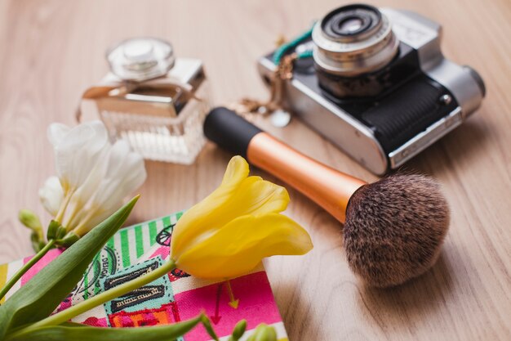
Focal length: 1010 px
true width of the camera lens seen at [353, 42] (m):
0.05
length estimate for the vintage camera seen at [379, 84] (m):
0.14
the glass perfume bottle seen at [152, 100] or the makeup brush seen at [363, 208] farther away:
glass perfume bottle
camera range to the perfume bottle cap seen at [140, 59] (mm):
643
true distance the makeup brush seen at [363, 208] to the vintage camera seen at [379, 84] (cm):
11
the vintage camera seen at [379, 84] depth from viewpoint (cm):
62
